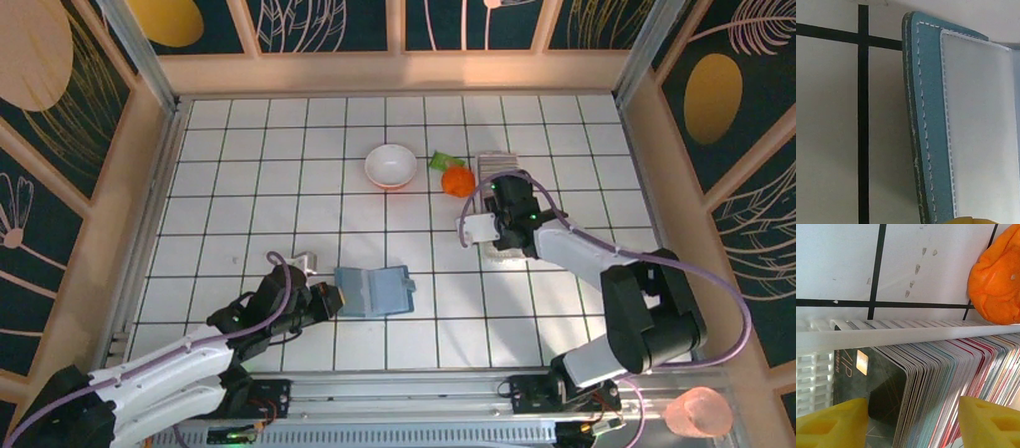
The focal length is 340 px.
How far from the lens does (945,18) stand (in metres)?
0.14

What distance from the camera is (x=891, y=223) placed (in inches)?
4.97

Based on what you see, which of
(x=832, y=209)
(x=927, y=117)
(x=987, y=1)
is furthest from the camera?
(x=987, y=1)

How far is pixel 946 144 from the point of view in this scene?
0.10 metres

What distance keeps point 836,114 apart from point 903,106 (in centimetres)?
2.6

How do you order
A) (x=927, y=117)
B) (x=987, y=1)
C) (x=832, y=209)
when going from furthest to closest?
(x=987, y=1), (x=832, y=209), (x=927, y=117)

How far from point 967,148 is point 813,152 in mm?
50

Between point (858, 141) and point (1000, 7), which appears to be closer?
point (858, 141)

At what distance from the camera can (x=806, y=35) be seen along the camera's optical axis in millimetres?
116

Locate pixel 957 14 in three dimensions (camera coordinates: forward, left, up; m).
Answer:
(0.148, -0.022, 0.044)

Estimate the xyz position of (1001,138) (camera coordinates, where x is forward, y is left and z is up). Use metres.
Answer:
(0.125, -0.036, -0.010)

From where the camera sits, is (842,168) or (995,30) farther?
(995,30)

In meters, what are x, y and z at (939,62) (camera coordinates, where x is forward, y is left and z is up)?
(0.099, -0.009, 0.014)

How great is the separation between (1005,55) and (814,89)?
0.242 feet

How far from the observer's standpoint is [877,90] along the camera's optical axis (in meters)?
0.13

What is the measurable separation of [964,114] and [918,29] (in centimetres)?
3.2

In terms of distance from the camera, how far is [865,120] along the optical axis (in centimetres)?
12.4

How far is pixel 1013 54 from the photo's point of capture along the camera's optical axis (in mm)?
148

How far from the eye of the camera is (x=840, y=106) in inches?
4.72

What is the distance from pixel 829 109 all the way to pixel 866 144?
0.058 feet

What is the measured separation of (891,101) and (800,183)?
42 mm

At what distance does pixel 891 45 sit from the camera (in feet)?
0.43

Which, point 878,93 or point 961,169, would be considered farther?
point 878,93
